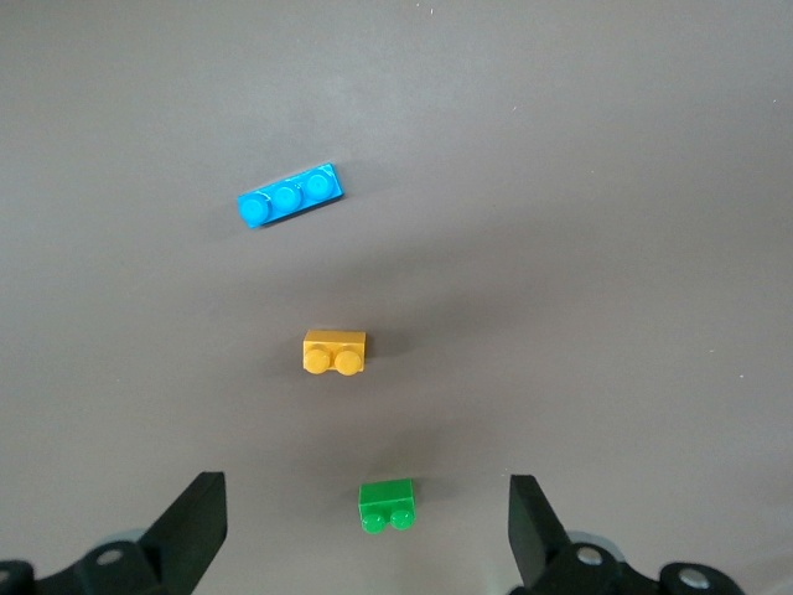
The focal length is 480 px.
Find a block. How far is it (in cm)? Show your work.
Location: (295, 195)
Opposite edges: (240, 215), (337, 179)
Size in the image = √((337 - 240)² + (215 - 179)²) = 103 px
Real size ≈ 9.4 cm
Depth = focal length × real size / size in the image = 480 × 9.4 / 103 = 43.8 cm
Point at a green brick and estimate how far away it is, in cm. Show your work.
Location: (387, 502)
Opposite edges: (360, 510), (414, 503)
Size in the image = √((414 - 360)² + (510 - 503)²) = 54 px
Real size ≈ 6.1 cm
Depth = focal length × real size / size in the image = 480 × 6.1 / 54 = 54.2 cm
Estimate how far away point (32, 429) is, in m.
0.537
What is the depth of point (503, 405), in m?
0.561
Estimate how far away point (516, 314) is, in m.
0.531
